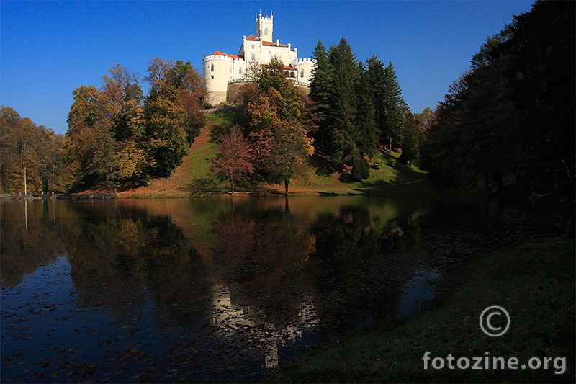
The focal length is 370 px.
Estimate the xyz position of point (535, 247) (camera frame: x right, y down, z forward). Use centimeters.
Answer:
(870, 195, 1308)

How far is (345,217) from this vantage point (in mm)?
27016

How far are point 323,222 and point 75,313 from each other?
16.9 m

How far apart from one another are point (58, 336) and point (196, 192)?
45.5 metres

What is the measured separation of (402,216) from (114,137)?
5036 centimetres

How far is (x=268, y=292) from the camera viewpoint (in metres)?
10.7

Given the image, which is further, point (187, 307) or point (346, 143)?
point (346, 143)

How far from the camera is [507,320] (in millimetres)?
6590

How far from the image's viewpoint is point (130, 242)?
62.0 ft

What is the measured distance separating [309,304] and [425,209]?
79.3ft

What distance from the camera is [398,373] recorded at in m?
5.40

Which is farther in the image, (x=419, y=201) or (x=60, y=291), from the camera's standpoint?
(x=419, y=201)

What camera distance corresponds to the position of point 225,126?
234 ft

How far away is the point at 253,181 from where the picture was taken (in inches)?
2190

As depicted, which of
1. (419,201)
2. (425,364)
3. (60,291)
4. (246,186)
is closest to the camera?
(425,364)

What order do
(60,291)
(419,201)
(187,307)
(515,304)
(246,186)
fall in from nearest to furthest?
(515,304), (187,307), (60,291), (419,201), (246,186)

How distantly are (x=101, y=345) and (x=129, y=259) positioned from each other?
812 cm

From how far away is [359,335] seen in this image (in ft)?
25.3

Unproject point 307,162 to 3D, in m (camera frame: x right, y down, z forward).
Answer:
(3.00, -4.47, 56.28)

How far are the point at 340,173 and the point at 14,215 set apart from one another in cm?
4294

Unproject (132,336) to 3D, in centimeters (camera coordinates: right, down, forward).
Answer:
(-334, 308, 796)

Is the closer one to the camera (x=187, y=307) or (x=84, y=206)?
(x=187, y=307)

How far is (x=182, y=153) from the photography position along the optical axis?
58.7 m
